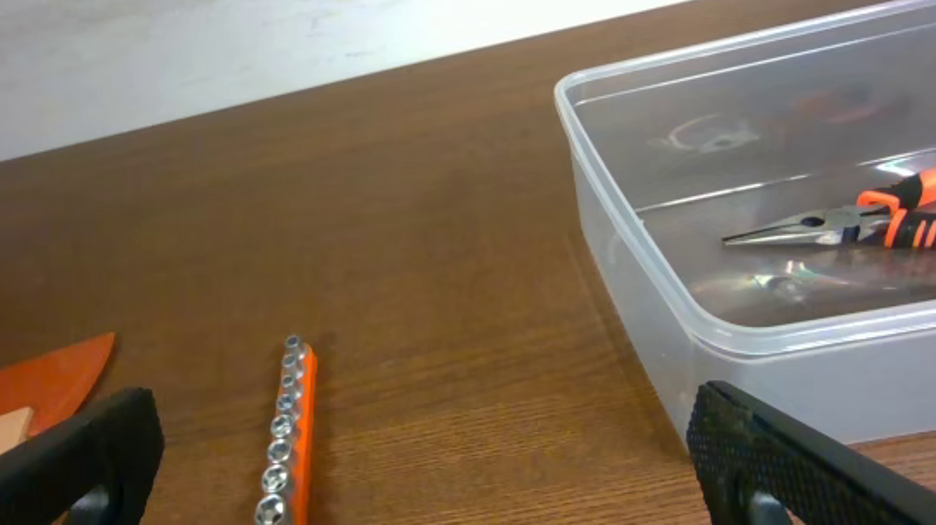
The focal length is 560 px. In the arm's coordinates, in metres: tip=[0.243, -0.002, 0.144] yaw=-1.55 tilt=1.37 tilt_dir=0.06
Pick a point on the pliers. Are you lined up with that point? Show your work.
Pliers: pixel (881, 221)
Where the gripper would land if it went straight down: below the image
Gap right in the image ≈ 0.215 m
Gap up in the image ≈ 0.174 m
Image right, in the arm's axes = (cos(yaw), sin(yaw)) = (cos(-1.55), sin(-1.55)) = (0.021, -1.000)
Image up, in the arm's axes = (-sin(yaw), cos(yaw)) = (1.000, 0.021)
Move = gap right × image right + gap up × image up = 0.215 × (0.021, -1.000) + 0.174 × (1.000, 0.021) = (0.179, -0.211) m
New position = tip + move = (0.243, -0.002) + (0.179, -0.211) = (0.422, -0.213) m
Length of the move = √(0.179² + (-0.211)²) = 0.277 m
Lined up (within 0.02 m)? 0.277 ≥ 0.02, so no
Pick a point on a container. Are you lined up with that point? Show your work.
Container: pixel (735, 131)
Where the gripper would land if it went straight down: below the image
Gap right in the image ≈ 0.158 m
Gap up in the image ≈ 0.228 m
Image right, in the arm's axes = (cos(yaw), sin(yaw)) = (cos(-1.55), sin(-1.55)) = (0.021, -1.000)
Image up, in the arm's axes = (-sin(yaw), cos(yaw)) = (1.000, 0.021)
Move = gap right × image right + gap up × image up = 0.158 × (0.021, -1.000) + 0.228 × (1.000, 0.021) = (0.231, -0.153) m
New position = tip + move = (0.243, -0.002) + (0.231, -0.153) = (0.474, -0.155) m
Length of the move = √(0.231² + (-0.153)²) = 0.277 m
Lined up (within 0.02 m)? 0.277 ≥ 0.02, so no
